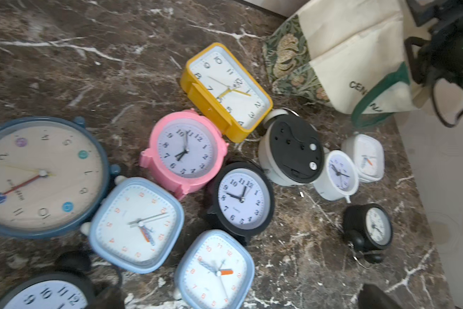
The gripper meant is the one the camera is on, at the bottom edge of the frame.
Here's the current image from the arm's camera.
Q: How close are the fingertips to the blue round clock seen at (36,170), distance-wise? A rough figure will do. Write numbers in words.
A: two hundred seventy-four millimetres
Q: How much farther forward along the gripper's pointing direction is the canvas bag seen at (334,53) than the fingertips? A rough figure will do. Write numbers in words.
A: three hundred ninety-seven millimetres
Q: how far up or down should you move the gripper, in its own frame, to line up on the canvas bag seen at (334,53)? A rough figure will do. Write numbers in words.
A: sixty-two millimetres up
